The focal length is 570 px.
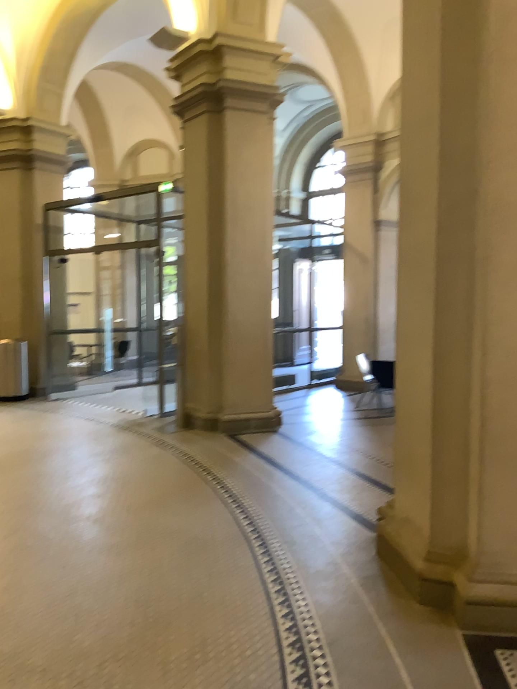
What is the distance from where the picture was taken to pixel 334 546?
369cm

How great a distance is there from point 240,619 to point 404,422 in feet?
4.48

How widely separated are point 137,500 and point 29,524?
0.82 metres

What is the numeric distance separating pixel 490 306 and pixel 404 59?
61.0 inches

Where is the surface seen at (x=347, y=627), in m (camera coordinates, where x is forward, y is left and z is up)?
(2.77, -0.44, -1.40)

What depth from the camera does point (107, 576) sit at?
10.8ft

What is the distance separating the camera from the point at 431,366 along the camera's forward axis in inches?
119

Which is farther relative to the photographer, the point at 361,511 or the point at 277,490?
the point at 277,490

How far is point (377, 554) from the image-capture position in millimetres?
3537

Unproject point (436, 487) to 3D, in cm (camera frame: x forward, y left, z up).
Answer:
(301, -94, -79)

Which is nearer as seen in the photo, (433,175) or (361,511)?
(433,175)

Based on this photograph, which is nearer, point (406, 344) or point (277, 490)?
point (406, 344)

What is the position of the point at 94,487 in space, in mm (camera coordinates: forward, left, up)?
(4820, 1373, -1265)

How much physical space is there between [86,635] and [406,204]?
8.94 ft

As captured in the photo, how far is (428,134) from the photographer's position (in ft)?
9.75

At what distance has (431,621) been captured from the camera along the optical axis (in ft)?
9.20

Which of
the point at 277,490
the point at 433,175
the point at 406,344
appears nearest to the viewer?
the point at 433,175

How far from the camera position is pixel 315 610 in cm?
291

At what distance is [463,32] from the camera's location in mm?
2799

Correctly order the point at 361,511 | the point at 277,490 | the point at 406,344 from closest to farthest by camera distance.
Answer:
the point at 406,344, the point at 361,511, the point at 277,490

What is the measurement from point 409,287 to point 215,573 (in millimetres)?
1969

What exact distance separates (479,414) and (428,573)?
0.89 m

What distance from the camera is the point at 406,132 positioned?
314 cm
